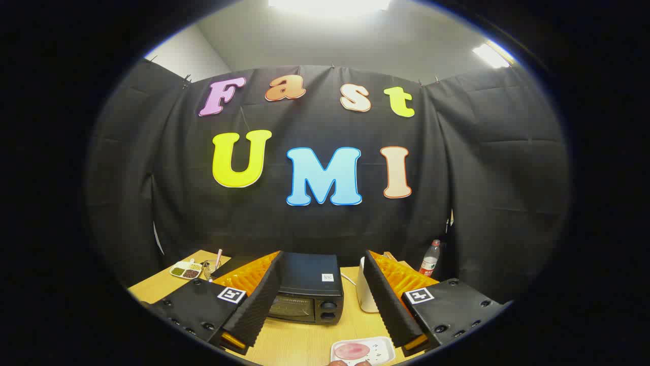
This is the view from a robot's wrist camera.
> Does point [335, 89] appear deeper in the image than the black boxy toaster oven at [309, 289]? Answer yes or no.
Yes.
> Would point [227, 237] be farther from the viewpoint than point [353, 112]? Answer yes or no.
No.
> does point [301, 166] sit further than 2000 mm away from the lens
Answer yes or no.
No.
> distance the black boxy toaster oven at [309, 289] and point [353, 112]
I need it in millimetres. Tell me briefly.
About 879 mm.
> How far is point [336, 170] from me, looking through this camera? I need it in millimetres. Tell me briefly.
Maybe 739 mm.
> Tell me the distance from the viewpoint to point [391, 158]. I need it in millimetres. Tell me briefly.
Point [391, 158] sits about 778 mm away.
